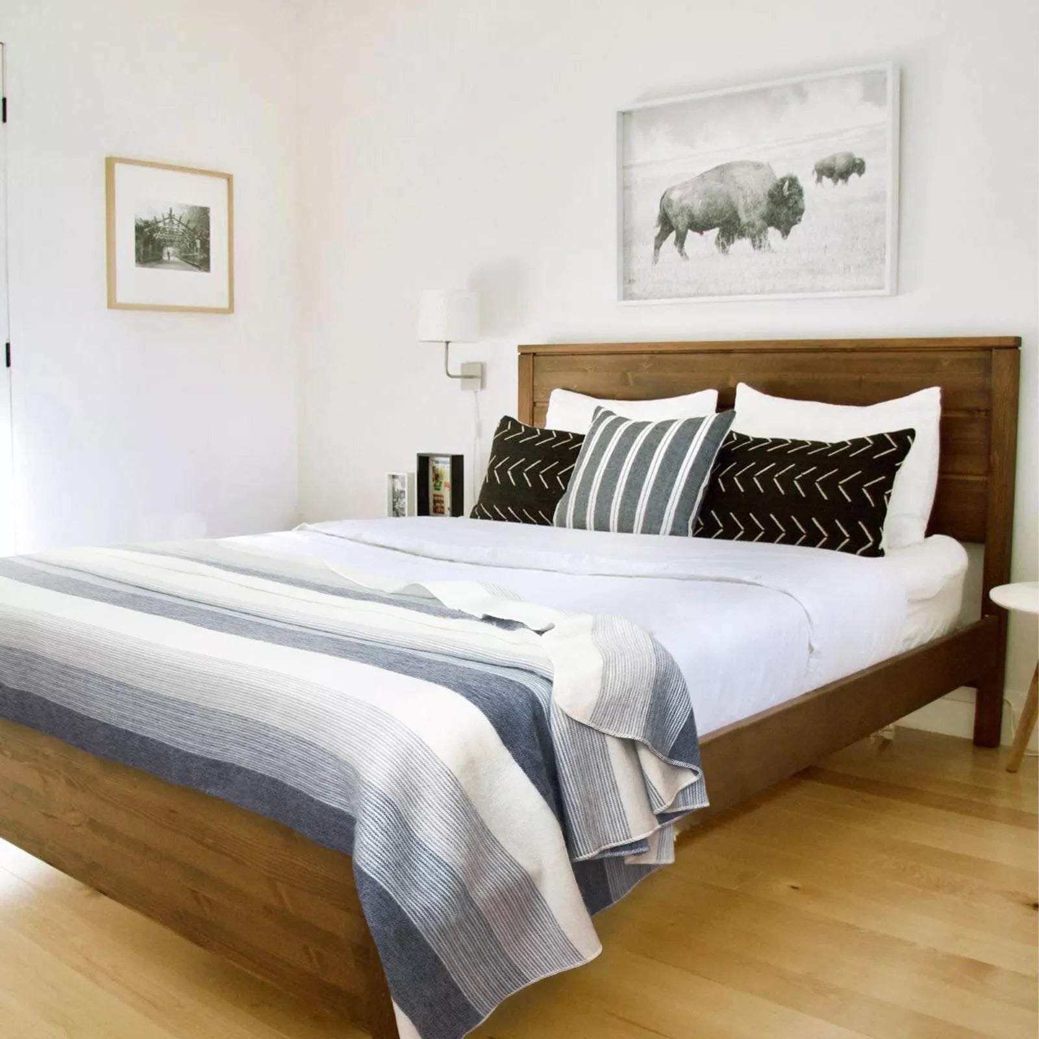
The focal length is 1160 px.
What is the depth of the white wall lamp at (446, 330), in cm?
419.5
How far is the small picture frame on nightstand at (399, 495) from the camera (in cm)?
456.2
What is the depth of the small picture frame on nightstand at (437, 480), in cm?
441.0
